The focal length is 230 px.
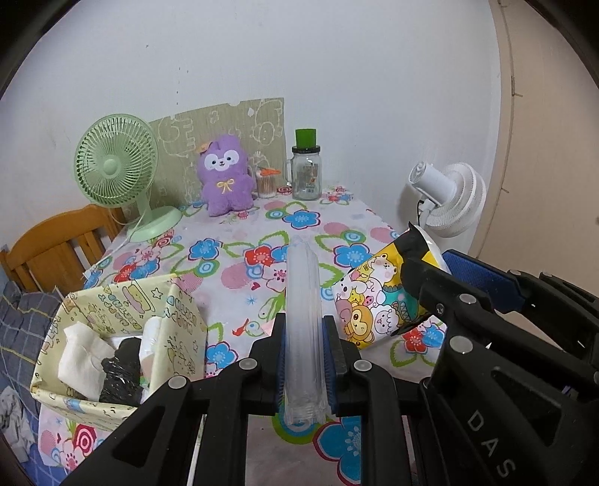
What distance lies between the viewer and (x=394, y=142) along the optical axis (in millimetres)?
693

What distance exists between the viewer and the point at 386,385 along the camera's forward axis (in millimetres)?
62

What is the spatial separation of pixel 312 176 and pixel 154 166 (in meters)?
0.385

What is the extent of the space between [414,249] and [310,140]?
0.490 meters

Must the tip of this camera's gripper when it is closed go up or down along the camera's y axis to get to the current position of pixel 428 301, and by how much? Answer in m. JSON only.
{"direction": "up", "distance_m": 0.018}

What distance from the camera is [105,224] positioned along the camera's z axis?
53.5 centimetres

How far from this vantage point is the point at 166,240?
0.472 metres

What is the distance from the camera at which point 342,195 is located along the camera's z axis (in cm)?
61.6

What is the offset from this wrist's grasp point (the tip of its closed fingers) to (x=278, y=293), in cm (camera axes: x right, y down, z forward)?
(-3.3, 1.1, 19.9)

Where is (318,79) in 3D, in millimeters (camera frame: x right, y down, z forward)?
(48, -536, 521)

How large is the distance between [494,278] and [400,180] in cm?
82.8

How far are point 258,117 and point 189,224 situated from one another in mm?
355

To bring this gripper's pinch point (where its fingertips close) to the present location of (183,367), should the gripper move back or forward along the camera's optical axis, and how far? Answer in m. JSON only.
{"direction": "forward", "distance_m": 0.040}

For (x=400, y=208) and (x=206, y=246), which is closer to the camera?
(x=206, y=246)

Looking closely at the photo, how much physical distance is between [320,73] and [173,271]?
656 millimetres

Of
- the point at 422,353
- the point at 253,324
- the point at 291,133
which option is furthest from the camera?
the point at 291,133

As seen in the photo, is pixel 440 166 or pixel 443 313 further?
pixel 440 166

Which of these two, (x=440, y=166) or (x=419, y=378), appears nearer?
(x=419, y=378)

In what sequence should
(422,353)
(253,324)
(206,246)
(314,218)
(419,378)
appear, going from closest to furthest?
(419,378) → (422,353) → (253,324) → (206,246) → (314,218)

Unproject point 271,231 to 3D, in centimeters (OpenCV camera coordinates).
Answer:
(-6.2, -6.3, 47.3)

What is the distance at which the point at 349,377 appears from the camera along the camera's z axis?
7.2cm

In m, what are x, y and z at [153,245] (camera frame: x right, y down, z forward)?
(-0.347, -0.039, 0.460)

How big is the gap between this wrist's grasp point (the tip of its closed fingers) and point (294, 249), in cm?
4.4

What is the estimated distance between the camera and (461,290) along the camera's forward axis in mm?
78

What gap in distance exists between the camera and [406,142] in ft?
2.309

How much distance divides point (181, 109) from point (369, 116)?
58.0 cm

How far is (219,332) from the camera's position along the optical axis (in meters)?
0.276
